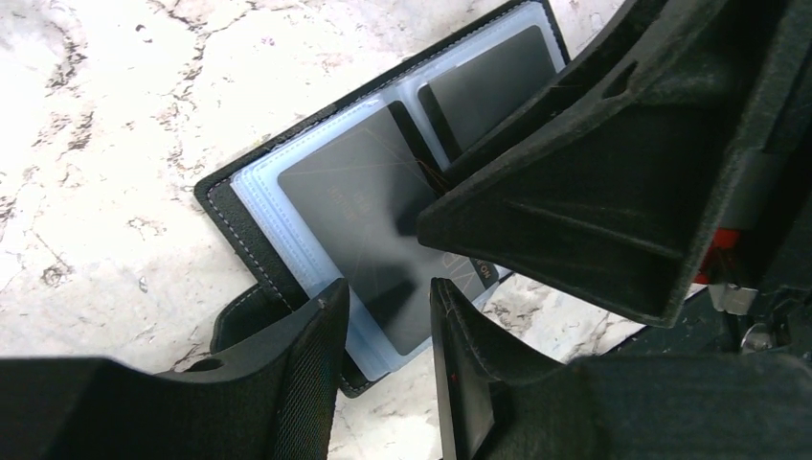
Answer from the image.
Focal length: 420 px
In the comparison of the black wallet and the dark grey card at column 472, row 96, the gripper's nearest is the black wallet.
